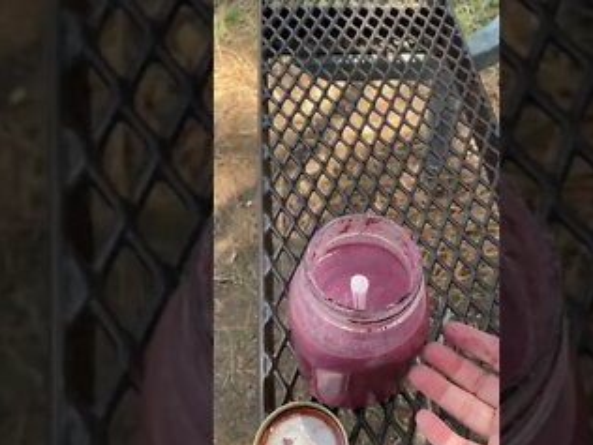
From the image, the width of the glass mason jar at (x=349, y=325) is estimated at 10.1 cm.
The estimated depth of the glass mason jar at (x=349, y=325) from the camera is 104.4 cm.
